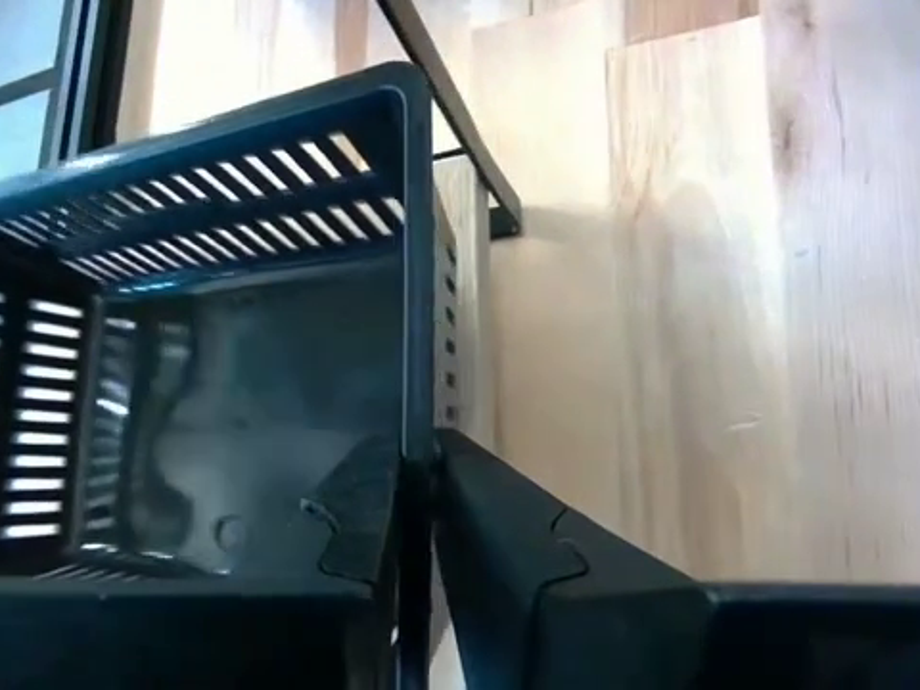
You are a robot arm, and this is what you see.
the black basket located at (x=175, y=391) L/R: Left
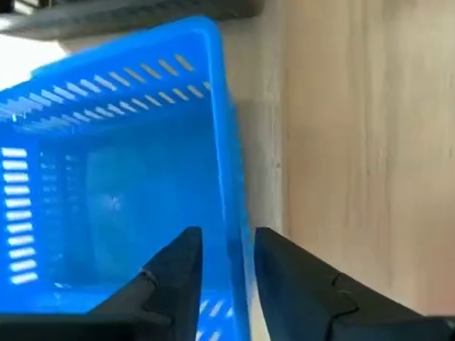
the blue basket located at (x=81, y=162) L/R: Left
